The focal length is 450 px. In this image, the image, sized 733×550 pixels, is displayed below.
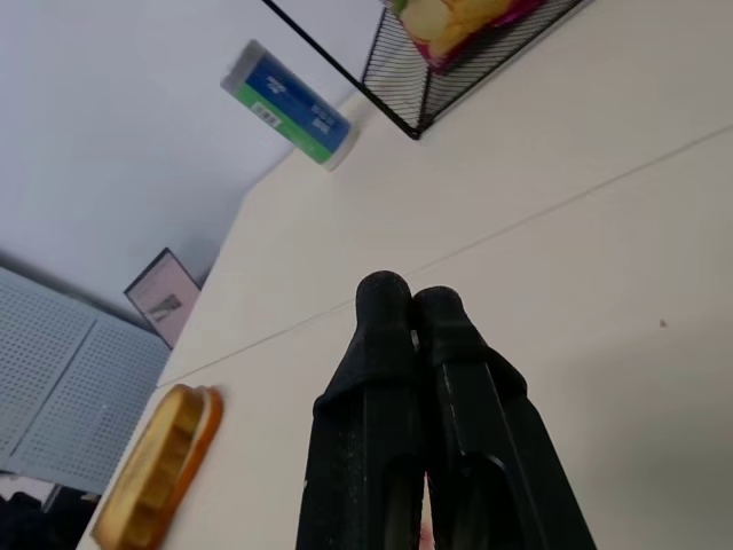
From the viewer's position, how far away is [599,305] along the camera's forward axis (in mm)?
166

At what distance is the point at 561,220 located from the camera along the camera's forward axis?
20.3 cm

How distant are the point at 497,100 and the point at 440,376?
0.284 m

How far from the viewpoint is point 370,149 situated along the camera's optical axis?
0.447m

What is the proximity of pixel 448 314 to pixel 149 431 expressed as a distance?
0.434 metres

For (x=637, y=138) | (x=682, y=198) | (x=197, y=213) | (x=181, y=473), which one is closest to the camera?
(x=682, y=198)

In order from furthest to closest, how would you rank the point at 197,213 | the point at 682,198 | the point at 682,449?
the point at 197,213
the point at 682,198
the point at 682,449

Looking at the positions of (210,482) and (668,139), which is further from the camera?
(210,482)

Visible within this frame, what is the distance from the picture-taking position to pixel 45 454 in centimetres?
118.6

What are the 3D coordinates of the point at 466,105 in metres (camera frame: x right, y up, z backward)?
(0.080, 0.129, -0.333)

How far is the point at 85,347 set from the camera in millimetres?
1326

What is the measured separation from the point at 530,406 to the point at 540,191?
0.178 metres

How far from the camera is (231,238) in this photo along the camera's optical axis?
0.738 meters

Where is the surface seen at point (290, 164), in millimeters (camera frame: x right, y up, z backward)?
(-105, 174, -684)

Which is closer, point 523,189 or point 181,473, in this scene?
point 523,189

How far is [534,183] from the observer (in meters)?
0.230

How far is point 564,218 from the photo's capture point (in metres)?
0.202

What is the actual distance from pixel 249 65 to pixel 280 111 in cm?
5.2

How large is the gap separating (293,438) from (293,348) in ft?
0.269

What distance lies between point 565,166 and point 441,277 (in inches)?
3.29

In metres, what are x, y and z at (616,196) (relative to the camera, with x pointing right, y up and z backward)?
(0.107, 0.034, -0.186)

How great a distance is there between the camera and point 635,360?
14.6 centimetres

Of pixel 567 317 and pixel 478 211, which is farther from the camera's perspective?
pixel 478 211
